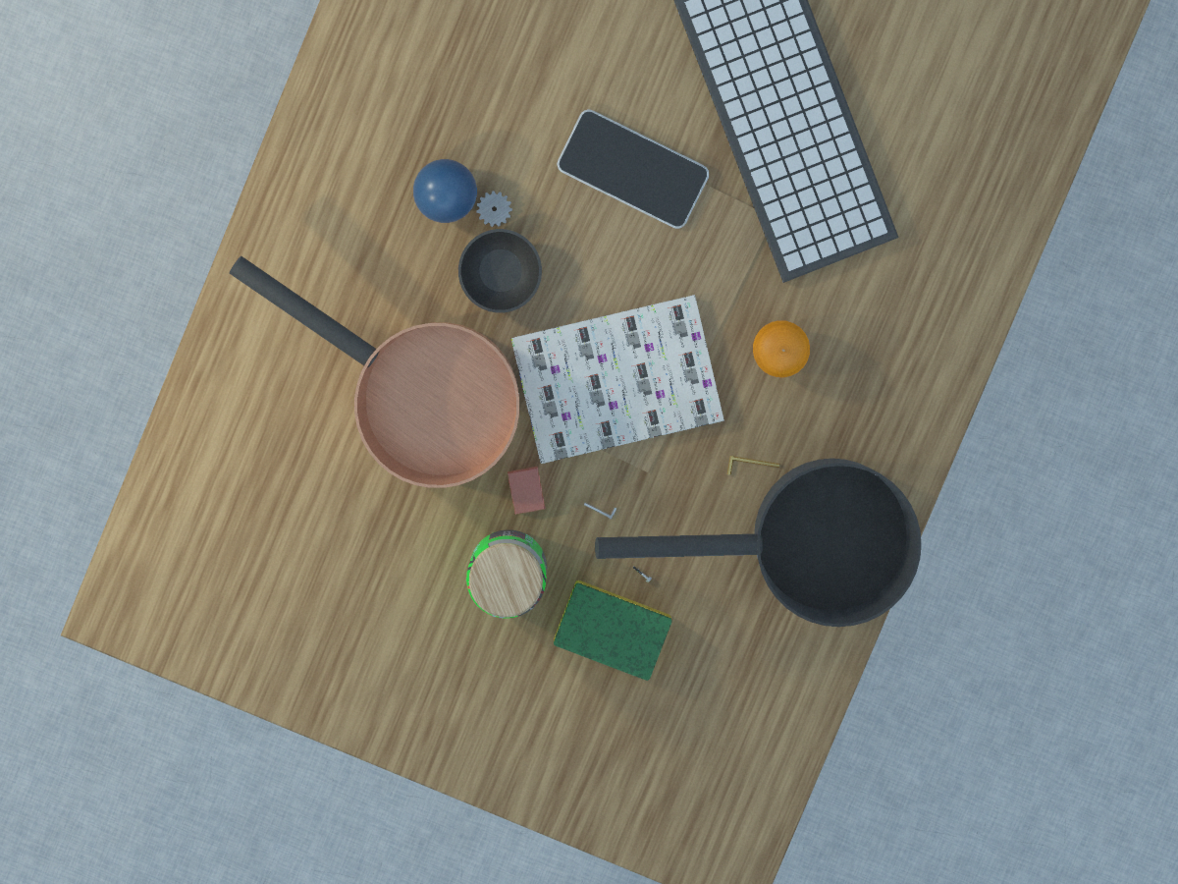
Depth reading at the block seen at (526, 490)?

3.2 meters

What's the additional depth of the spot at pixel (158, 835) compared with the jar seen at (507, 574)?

0.9 meters

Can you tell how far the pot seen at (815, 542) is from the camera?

3.3 meters

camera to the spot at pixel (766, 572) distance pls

3.3 meters

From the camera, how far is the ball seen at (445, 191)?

3.2 meters

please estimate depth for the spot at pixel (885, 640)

4.1 meters

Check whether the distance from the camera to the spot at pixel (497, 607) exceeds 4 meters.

nope

